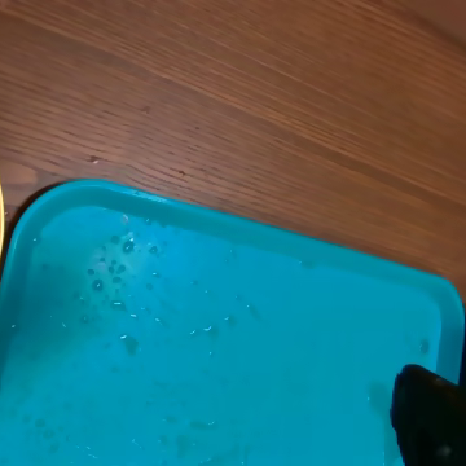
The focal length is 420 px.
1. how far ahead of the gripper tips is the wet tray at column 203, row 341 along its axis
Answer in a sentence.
The forward distance from the fingertips along the gripper's axis to the wet tray at column 203, row 341 is 16.4 centimetres.
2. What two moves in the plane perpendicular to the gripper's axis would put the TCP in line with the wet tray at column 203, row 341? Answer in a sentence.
Move the gripper 1.0 centimetres to the right and 12.7 centimetres down.
